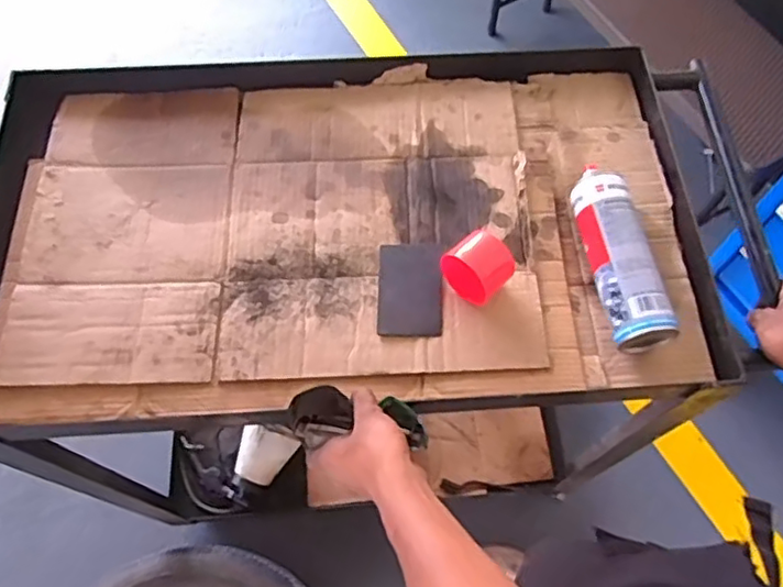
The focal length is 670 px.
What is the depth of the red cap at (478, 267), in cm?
72.5
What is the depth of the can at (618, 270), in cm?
73.9
